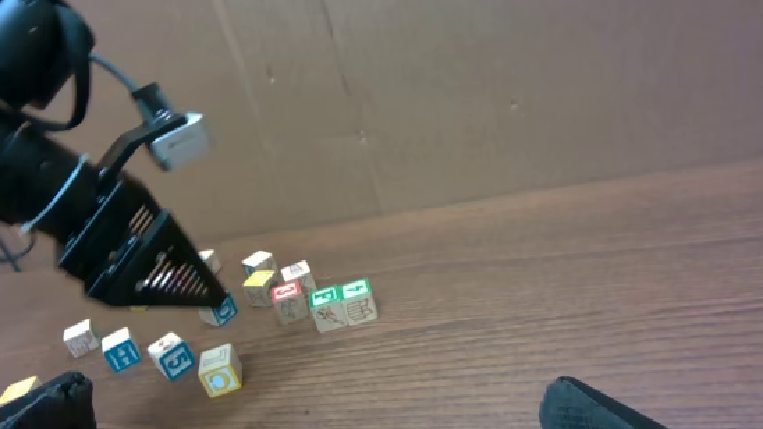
Q: Suppose the picture is shown in a mirror. Does the yellow cube at (219, 361) then appear on the left?
A: No
Q: Would a small rightward step of the gripper, as seen by the wrist camera, shrink its side-to-side gap to the pale cube at (291, 304)?
A: No
